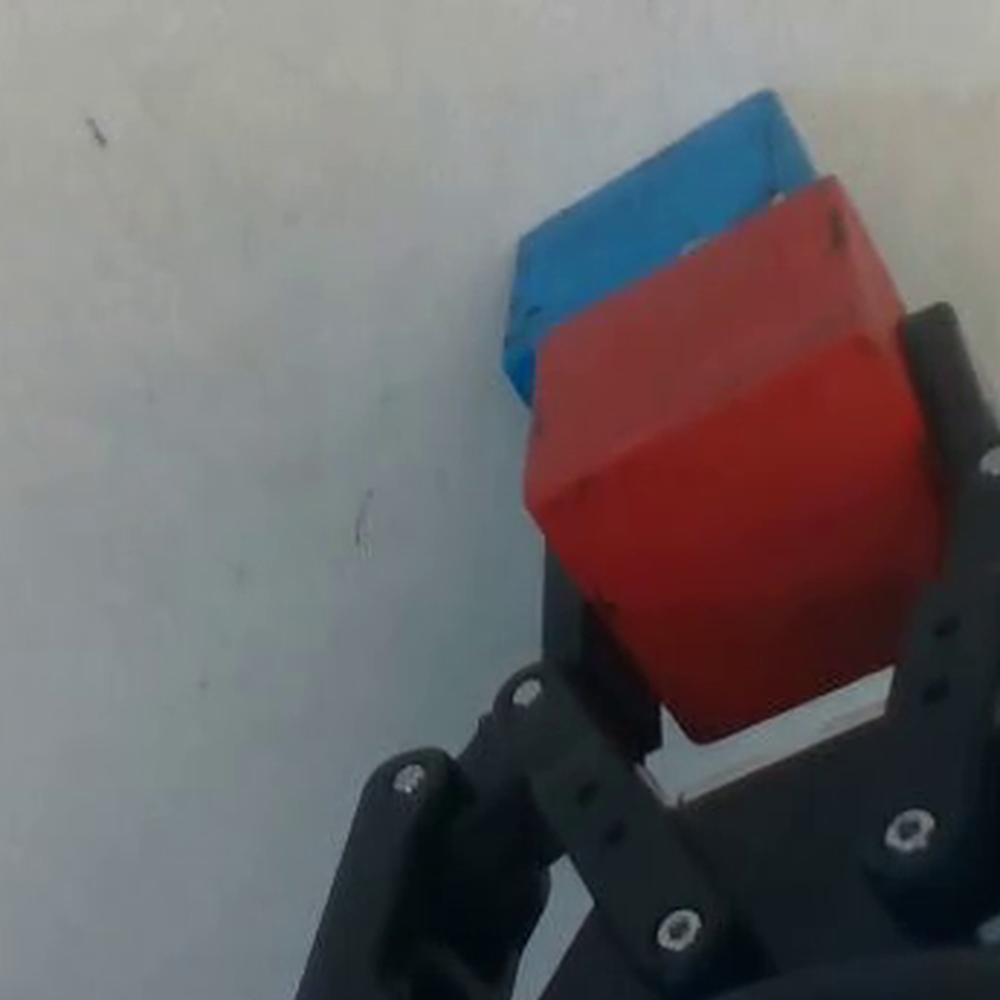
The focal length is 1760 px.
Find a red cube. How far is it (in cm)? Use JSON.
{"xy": [755, 543], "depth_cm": 20.3}
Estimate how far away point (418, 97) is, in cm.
29.4
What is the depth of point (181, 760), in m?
0.390
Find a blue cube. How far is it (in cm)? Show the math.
Position in the image: (737, 160)
Opposite edges: (506, 334), (788, 116)
Apparent size = √((788 − 506)² + (334 − 116)²) = 356 px
Real size ≈ 5.8 cm
Depth = focal length × real size / apparent size = 1760 × 5.8 / 356 = 28.7 cm
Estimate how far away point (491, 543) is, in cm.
35.0
